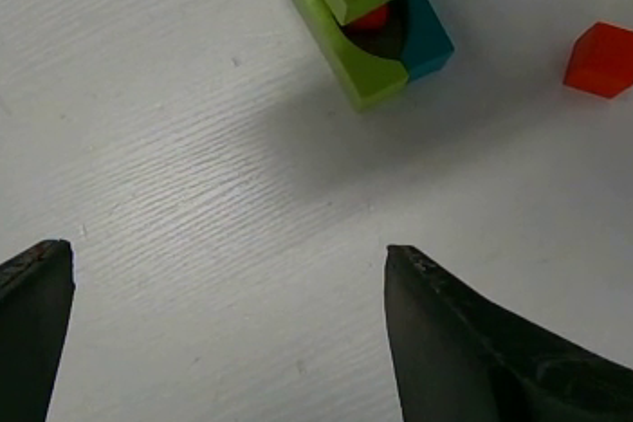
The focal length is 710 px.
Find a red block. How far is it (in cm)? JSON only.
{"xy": [606, 60], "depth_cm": 32.3}
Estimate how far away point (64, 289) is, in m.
0.14
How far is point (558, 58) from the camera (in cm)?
34.9
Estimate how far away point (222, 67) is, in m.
0.36
